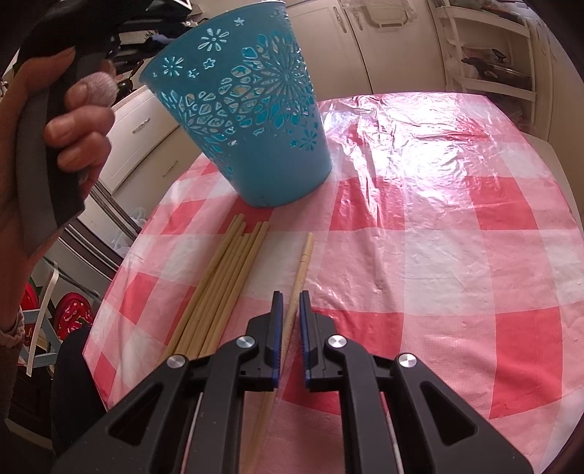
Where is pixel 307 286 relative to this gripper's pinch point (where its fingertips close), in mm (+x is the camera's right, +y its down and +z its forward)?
(8, -10, 8)

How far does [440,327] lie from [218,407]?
104 mm

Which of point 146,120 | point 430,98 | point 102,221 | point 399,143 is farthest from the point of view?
point 146,120

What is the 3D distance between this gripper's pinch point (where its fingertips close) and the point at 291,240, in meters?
0.05

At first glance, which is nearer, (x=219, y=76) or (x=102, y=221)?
(x=219, y=76)

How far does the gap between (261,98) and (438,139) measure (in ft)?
0.57

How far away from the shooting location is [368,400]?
0.164ft

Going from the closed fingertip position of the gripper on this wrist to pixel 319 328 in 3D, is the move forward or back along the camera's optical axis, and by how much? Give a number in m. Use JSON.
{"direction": "back", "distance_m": 0.039}

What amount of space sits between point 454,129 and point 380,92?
90.3 centimetres

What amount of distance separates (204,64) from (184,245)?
6.98 inches

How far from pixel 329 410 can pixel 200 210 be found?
240mm

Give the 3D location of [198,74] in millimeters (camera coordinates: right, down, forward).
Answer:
(-55, -101, 96)

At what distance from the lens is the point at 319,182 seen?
19.1cm

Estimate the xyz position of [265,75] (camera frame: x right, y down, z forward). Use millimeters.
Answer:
(-17, -104, 110)

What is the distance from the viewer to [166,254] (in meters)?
0.22

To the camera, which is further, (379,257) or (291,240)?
(291,240)

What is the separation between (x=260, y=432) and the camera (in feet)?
0.29

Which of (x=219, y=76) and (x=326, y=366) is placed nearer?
(x=326, y=366)

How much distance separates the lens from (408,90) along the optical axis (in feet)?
2.46

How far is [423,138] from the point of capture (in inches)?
7.07

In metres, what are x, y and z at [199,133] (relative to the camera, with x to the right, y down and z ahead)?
(-0.068, -0.081, 0.140)

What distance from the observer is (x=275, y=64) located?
4.24 inches

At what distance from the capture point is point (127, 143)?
0.85 metres

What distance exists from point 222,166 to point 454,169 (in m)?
0.20

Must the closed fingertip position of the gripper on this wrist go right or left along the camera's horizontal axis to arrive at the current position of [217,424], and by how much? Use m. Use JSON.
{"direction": "left", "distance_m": 0.020}

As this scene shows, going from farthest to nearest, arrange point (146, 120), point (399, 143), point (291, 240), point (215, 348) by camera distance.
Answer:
point (146, 120) > point (399, 143) > point (291, 240) > point (215, 348)

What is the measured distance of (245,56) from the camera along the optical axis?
0.312 feet
